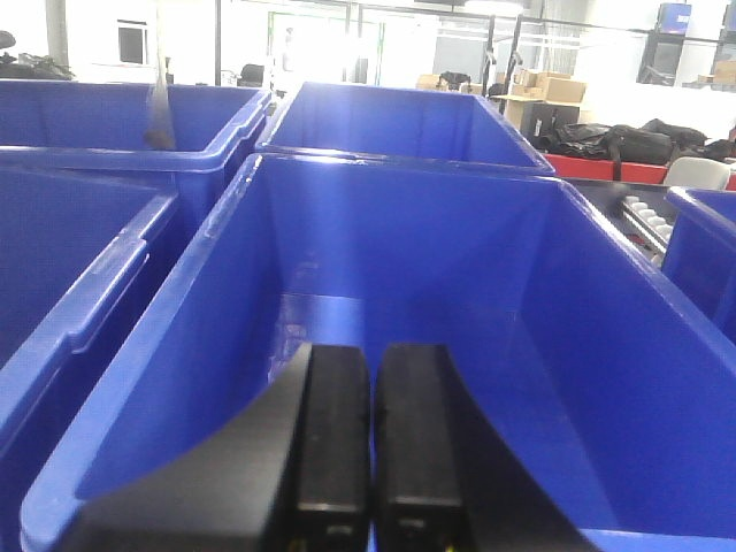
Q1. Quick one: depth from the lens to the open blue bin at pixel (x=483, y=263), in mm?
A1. 658 mm

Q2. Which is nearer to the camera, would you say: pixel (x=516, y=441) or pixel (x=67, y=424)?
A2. pixel (x=67, y=424)

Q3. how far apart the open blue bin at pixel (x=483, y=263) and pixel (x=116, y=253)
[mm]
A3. 409 mm

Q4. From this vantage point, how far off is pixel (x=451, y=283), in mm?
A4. 670 mm

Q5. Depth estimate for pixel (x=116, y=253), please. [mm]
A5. 397 mm

